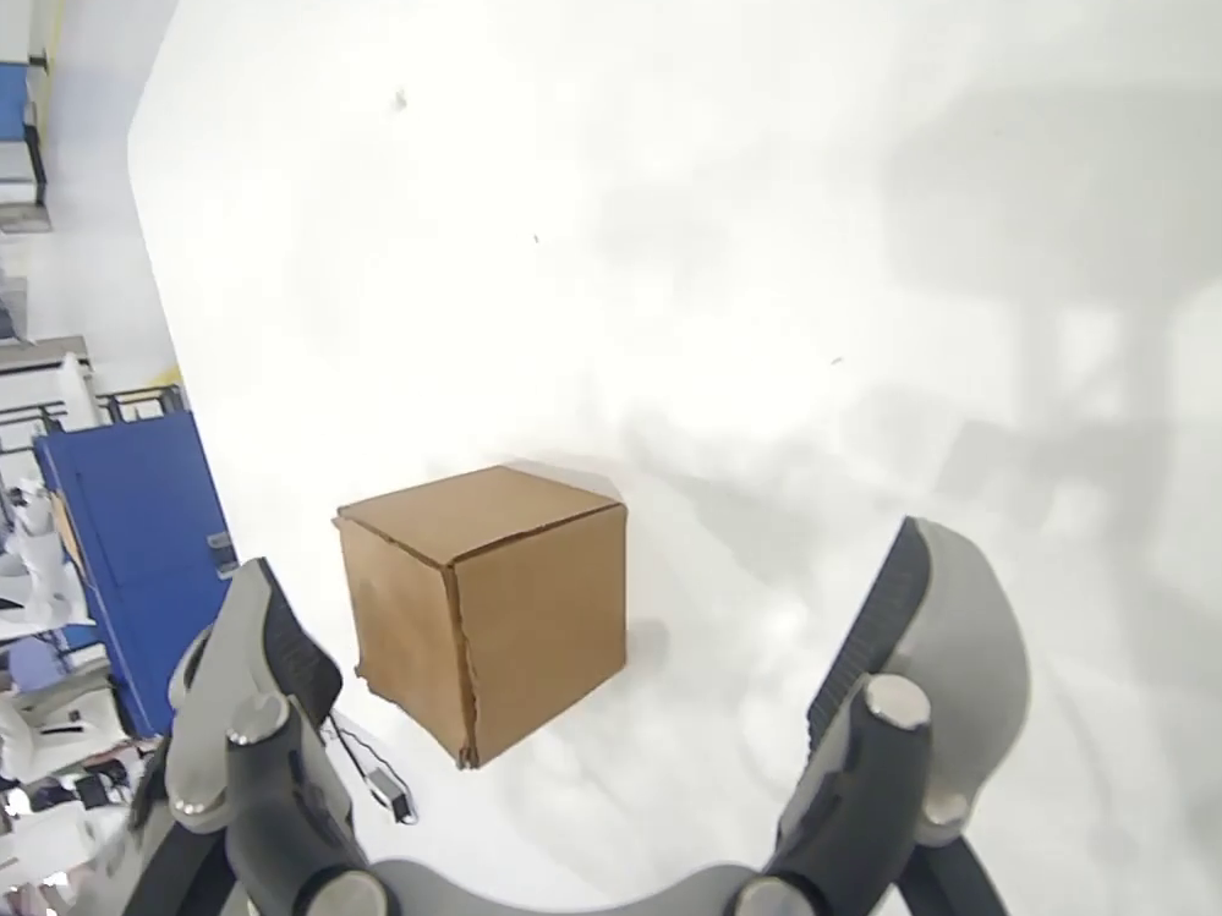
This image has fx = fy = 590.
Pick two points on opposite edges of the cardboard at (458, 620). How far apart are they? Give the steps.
True size: about 11.1 cm
Edges: (357, 635), (626, 596)
Size in the image = sqrt((626 - 357)^2 + (635 - 596)^2) = 272 px
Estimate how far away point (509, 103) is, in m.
0.215
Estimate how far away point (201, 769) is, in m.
0.078
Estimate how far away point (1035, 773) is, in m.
0.153
